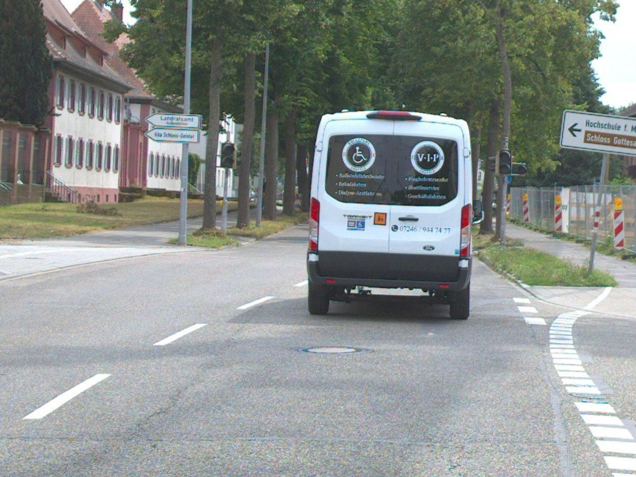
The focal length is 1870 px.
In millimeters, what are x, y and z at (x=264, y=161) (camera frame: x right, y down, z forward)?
(-1864, -2647, 64755)

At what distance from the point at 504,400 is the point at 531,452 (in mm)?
2647

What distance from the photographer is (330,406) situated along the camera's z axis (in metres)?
13.2

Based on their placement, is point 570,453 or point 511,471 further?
point 570,453

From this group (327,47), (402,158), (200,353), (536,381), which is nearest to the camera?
(536,381)

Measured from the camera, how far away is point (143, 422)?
482 inches

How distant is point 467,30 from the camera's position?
2643 inches

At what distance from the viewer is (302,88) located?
76958mm

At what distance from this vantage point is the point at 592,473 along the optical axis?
10236mm

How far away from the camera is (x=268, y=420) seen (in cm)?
1231

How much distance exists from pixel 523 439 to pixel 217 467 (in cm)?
237

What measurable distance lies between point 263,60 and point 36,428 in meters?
53.2

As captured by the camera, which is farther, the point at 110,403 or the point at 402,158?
the point at 402,158

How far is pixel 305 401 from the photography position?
13.4m

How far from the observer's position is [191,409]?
13.0 meters

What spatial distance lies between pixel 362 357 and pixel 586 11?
1747 inches

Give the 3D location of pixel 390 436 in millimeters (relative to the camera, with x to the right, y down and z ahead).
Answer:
(451, 1219, 11577)

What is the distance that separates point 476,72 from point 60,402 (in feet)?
166

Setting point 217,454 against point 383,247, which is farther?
point 383,247

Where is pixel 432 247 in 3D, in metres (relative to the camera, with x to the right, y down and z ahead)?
(1.33, 0.11, 21.67)

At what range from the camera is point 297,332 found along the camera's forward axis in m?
19.9

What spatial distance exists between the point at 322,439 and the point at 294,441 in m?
0.17

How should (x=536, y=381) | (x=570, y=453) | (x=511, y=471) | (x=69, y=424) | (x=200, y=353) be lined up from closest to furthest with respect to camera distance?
(x=511, y=471)
(x=570, y=453)
(x=69, y=424)
(x=536, y=381)
(x=200, y=353)
